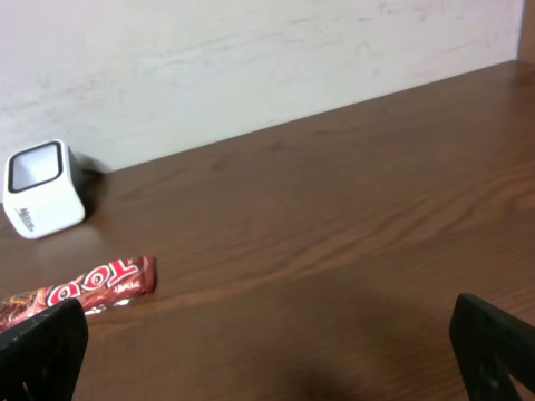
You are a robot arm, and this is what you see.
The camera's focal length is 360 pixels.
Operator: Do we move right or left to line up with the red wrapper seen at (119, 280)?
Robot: I'm going with left.
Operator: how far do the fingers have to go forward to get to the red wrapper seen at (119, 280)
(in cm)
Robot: About 20.4 cm.
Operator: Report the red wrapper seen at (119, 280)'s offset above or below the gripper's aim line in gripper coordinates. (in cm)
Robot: You'd move 13.9 cm down.
